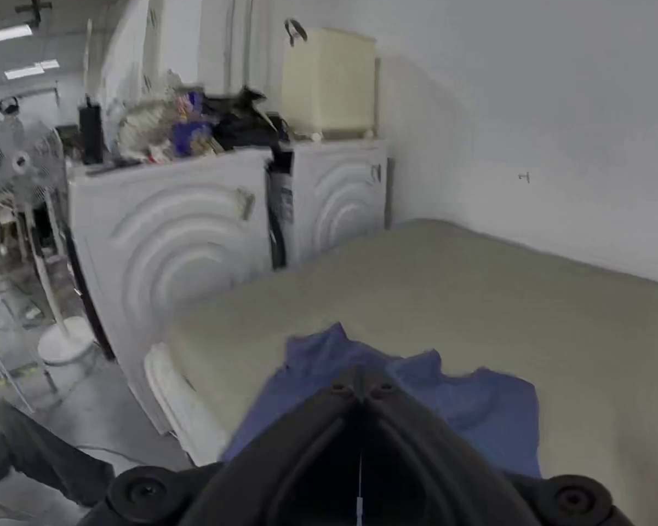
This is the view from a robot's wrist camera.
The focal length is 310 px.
Operator: Measured from the camera, is the spot at <124, 226> farther than the spot at <313, 151>? Reply YES or NO.
Robot: NO.
Operator: Let me know the depth of the spot at <186, 99>. Give it in inches.
Robot: Around 28 inches.
Operator: Measure how far the spot at <313, 151> and the spot at <581, 161> are from each other. Give it in inches.
Robot: Around 38 inches.
Operator: I'd like the distance from the camera to the spot at <421, 30>. Give it in inches.
Robot: Around 42 inches.
Operator: The spot at <572, 128> from the spot at <421, 30>, distance (inches)?
Robot: Around 31 inches.
Operator: I want to know how far the spot at <572, 128> is from the camera. Give it in inches.
Robot: Around 32 inches.
Operator: Quick one: depth of the spot at <581, 161> (inches)?
Robot: Around 32 inches.
